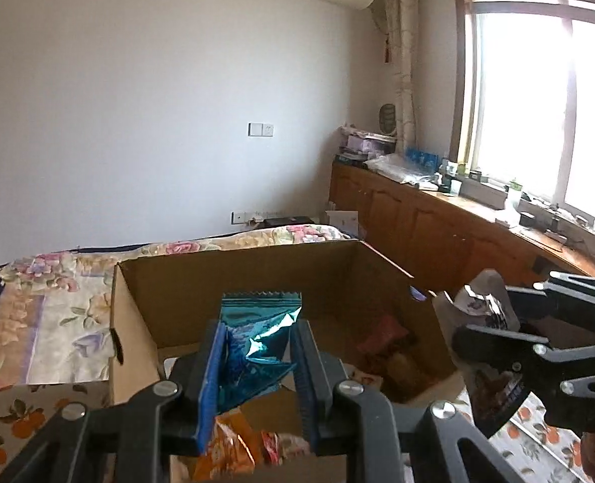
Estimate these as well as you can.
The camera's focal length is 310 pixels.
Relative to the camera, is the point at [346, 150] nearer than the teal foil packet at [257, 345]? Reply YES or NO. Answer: NO
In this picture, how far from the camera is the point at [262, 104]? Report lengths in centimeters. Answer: approx. 183.3 centimeters
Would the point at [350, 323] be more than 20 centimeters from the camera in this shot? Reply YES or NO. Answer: YES
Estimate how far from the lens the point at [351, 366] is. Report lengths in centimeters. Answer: approx. 33.7 centimeters
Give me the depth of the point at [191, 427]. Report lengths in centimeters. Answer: approx. 6.4 centimeters
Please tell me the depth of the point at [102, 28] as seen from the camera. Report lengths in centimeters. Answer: approx. 115.8 centimeters
